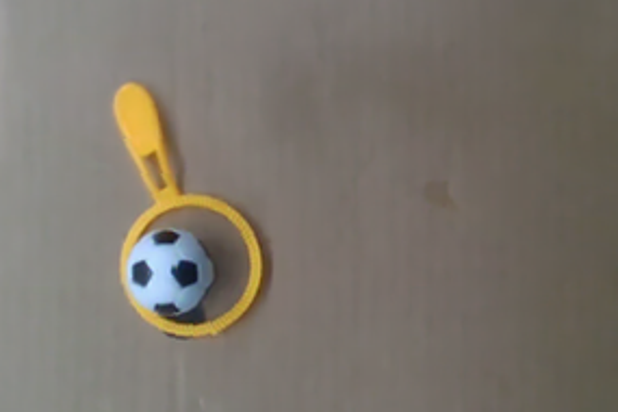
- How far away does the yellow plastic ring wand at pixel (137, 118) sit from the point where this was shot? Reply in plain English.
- Relative to the camera, the yellow plastic ring wand at pixel (137, 118) sits at a depth of 0.414 metres.
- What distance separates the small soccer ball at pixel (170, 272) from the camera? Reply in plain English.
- From the viewpoint of this photo, the small soccer ball at pixel (170, 272) is 0.383 metres away.
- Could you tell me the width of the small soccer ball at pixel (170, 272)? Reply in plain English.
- To fit around the small soccer ball at pixel (170, 272), the fingers should spread 0.033 metres.
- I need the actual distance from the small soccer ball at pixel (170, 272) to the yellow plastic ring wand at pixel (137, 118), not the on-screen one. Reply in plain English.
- The distance separating the small soccer ball at pixel (170, 272) and the yellow plastic ring wand at pixel (137, 118) is roughly 0.073 metres.
